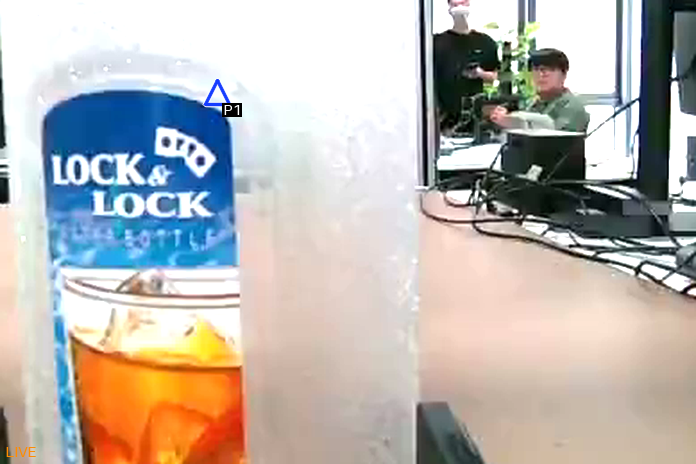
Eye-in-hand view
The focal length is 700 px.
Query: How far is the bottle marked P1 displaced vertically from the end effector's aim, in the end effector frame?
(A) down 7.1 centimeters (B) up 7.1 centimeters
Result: (B) up 7.1 centimeters
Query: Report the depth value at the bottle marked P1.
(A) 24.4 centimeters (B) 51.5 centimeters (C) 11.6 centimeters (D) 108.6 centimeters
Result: (C) 11.6 centimeters
